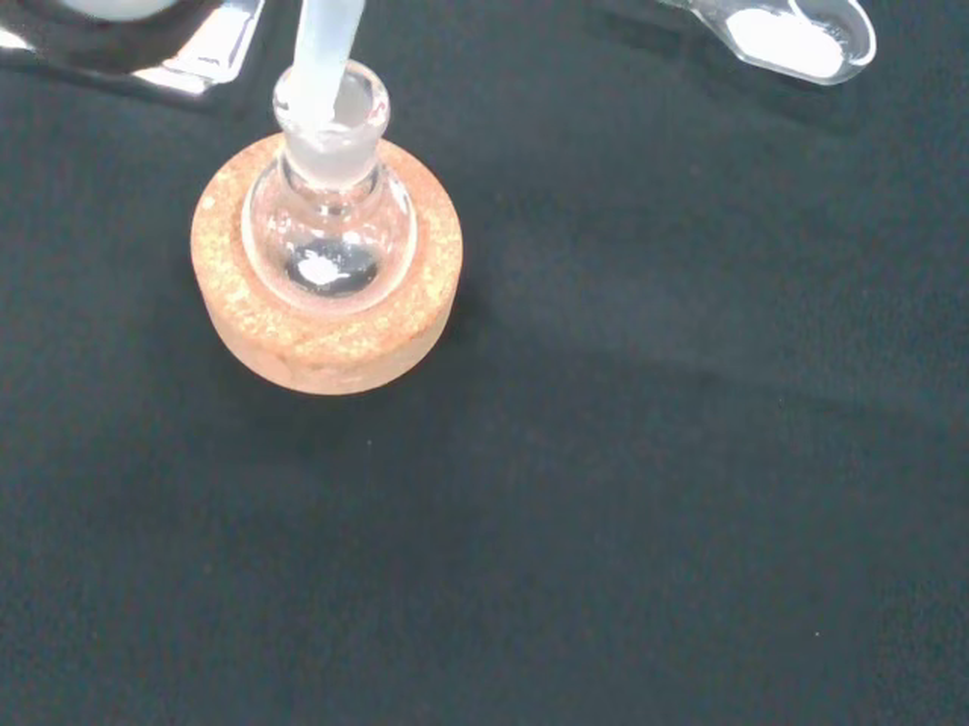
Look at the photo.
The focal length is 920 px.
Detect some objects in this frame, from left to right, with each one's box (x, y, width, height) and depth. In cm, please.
1. clear plastic tray: [0, 0, 266, 101], 31.9 cm
2. cork ring stand: [191, 135, 271, 260], 25.7 cm
3. clear glass vessel: [241, 60, 175, 256], 25.1 cm
4. white plastic funnel: [289, 0, 76, 127], 19.0 cm
5. clear glass vessel: [659, 0, 218, 86], 36.1 cm

